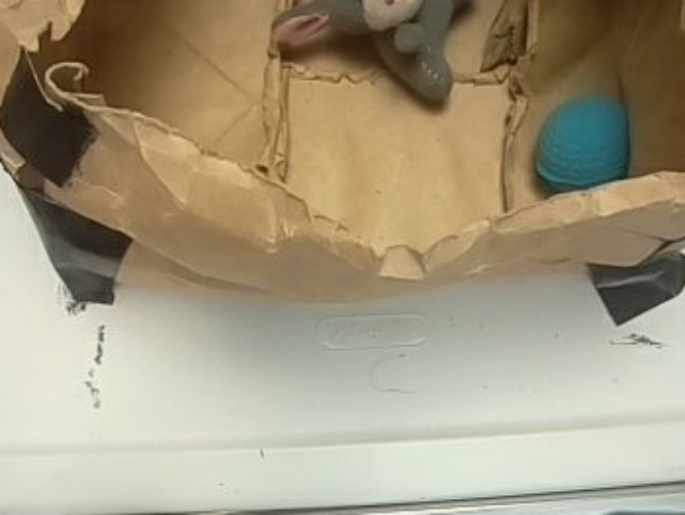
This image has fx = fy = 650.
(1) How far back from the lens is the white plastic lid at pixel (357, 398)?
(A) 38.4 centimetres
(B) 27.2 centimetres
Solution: (B) 27.2 centimetres
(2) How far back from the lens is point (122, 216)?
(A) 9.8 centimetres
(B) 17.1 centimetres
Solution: (B) 17.1 centimetres
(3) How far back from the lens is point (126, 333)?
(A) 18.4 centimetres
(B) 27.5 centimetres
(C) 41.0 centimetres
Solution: (B) 27.5 centimetres
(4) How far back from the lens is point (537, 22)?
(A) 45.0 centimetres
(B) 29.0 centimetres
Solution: (B) 29.0 centimetres
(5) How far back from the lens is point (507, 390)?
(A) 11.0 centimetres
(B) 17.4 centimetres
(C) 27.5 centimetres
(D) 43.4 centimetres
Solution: (C) 27.5 centimetres
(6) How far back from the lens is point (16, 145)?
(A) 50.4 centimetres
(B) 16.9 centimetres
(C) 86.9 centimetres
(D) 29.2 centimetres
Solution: (B) 16.9 centimetres
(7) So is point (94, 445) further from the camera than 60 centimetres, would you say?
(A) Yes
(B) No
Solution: (B) No
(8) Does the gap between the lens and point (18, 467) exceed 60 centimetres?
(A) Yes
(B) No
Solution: (B) No
